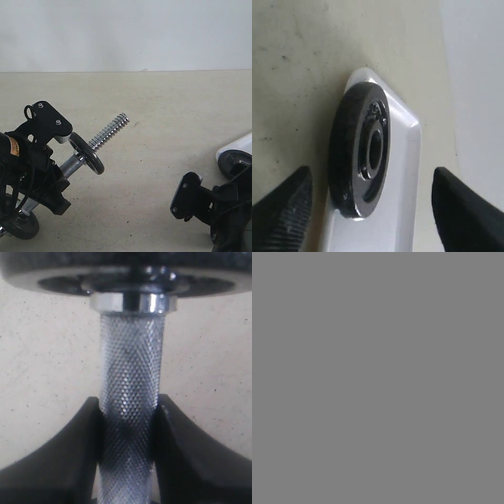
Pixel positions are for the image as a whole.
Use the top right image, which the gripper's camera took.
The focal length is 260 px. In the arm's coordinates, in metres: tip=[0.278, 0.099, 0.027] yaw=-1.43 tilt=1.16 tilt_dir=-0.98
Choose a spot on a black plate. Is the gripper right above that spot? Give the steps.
Black plate: at (349, 157)
Where the gripper would land: (296, 174)
Offset right in the picture ~ 0.010 m
Offset up in the picture ~ 0.010 m
Picture right, in the arm's axes = (cos(yaw), sin(yaw)) = (cos(-1.43), sin(-1.43)) = (0.140, -0.990)
Picture up, in the arm's axes = (-sin(yaw), cos(yaw)) = (0.990, 0.140)
Move = offset right * picture right + offset up * picture up = 0.010 * (0.140, -0.990) + 0.010 * (0.990, 0.140) = (0.011, -0.009) m
Target = tip + move = (0.278, 0.099) + (0.011, -0.009) = (0.289, 0.090) m
Distance to move = sqrt(0.011**2 + (-0.009)**2) = 0.014 m
Lined up (within 0.02 m)? 0.014 < 0.02, so yes
